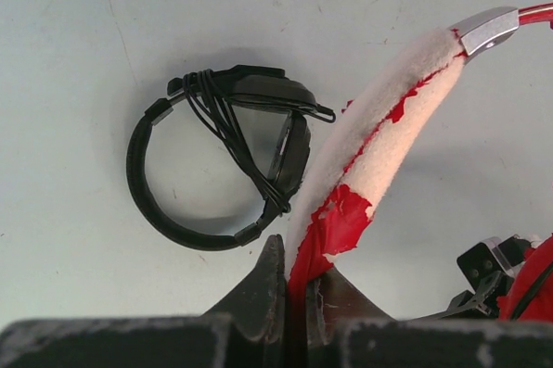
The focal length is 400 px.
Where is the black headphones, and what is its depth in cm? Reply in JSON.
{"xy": [250, 87], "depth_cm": 36.2}
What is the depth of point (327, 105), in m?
0.455
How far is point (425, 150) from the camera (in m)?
0.496
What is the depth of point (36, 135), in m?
0.365
